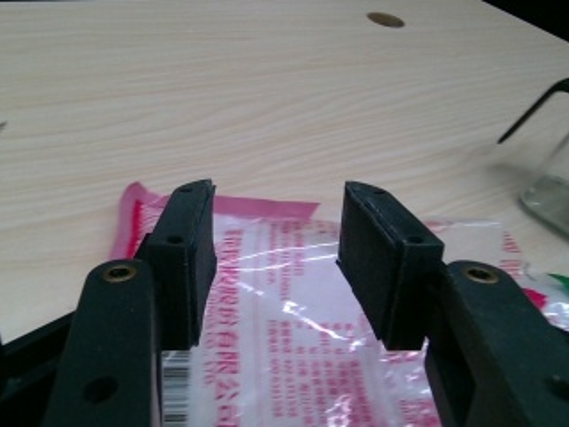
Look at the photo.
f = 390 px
(1) More than 0.1 m between the camera and the surface at (6, 287)? Write 1 for yes and 0 for no.
Solution: 1
(2) More than 0.2 m between the camera and the surface at (386, 249)? Write 1 for yes and 0 for no.
Solution: 0
(3) More than 0.2 m between the camera and the surface at (306, 157)? Write 1 for yes and 0 for no.
Solution: 1
(4) More than 0.2 m between the camera and the surface at (308, 335)? Write 1 for yes and 0 for no.
Solution: 0
(5) More than 0.43 m between the camera and the surface at (77, 48)? Write 1 for yes and 0 for no.
Solution: 0
(6) More than 0.1 m between the camera and the surface at (230, 289)? Write 1 for yes and 0 for no.
Solution: 1
(7) Can you tell how far the surface at (107, 98) is from the camera?
Solution: 0.280 m.
(8) Using depth, how far is the surface at (308, 335) from the surface at (230, 289)?
Solution: 0.035 m.
